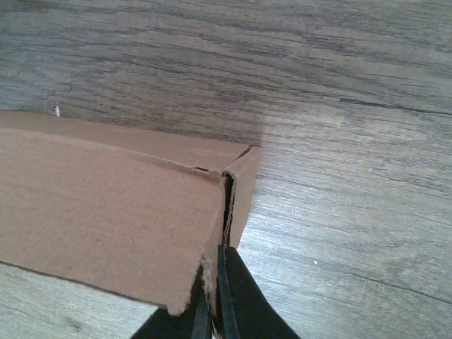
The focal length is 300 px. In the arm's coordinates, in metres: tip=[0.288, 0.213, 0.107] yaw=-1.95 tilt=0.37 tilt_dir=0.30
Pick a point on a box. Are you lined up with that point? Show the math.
Box: at (118, 210)
Spot straight below the gripper: (247, 192)
Error right in the image: about -0.025 m
Error up in the image: about 0.020 m, ignoring height (the point only appears below the landing spot because of the viewpoint)
Image right, in the arm's axes = (cos(yaw), sin(yaw)) = (cos(-1.95), sin(-1.95)) = (-0.370, -0.929)
Image up, in the arm's axes = (-sin(yaw), cos(yaw)) = (0.929, -0.370)
Move = error right * image right + error up * image up = -0.025 * (-0.370, -0.929) + 0.020 * (0.929, -0.370) = (0.028, 0.016) m
Target = tip + move = (0.288, 0.213) + (0.028, 0.016) = (0.316, 0.229) m
Length of the move = sqrt(0.028^2 + 0.016^2) = 0.032 m
Lined up (within 0.02 m)? 0.032 >= 0.02, so no
